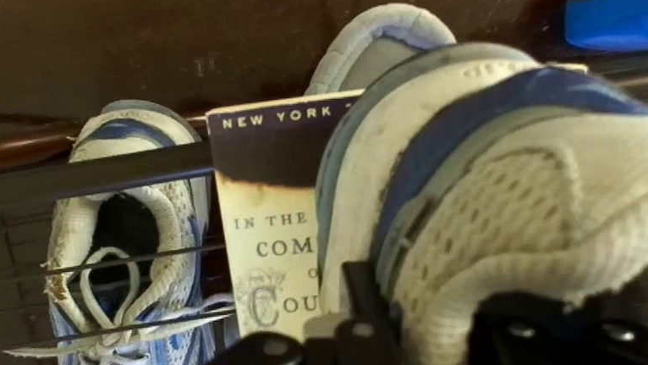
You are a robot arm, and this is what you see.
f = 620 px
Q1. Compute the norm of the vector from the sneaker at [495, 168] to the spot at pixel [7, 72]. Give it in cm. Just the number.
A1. 53.3

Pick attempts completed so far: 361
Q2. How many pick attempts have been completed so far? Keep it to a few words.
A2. 361 pick attempts

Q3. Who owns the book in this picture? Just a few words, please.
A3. Can't tell from the photo.

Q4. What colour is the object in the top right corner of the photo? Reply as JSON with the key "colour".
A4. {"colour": "blue"}

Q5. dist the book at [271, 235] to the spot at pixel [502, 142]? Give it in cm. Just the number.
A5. 12.5

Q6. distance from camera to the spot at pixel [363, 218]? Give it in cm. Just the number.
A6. 15.6

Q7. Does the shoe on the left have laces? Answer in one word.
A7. Yes

